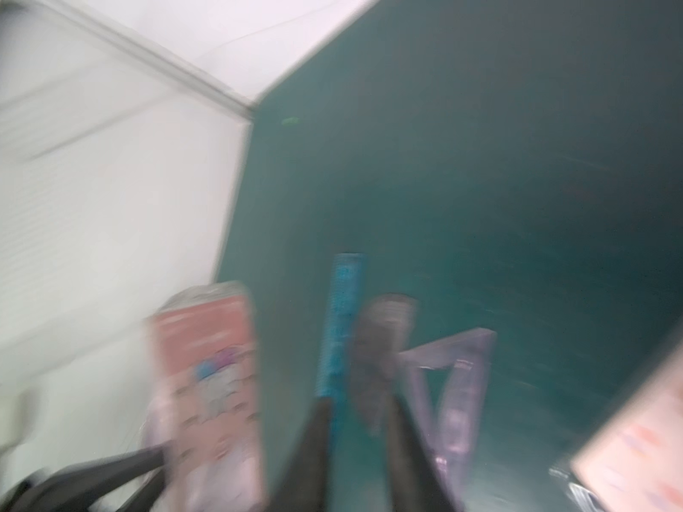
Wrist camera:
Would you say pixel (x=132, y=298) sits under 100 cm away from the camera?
Yes.
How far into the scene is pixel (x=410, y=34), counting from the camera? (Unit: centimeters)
29.9 cm.
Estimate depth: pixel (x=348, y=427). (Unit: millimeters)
80 mm.
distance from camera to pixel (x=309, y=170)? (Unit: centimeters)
40.3 cm.
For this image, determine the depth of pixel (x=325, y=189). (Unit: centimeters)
35.9 cm.
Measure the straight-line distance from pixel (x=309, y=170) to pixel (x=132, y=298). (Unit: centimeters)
41.2 cm.
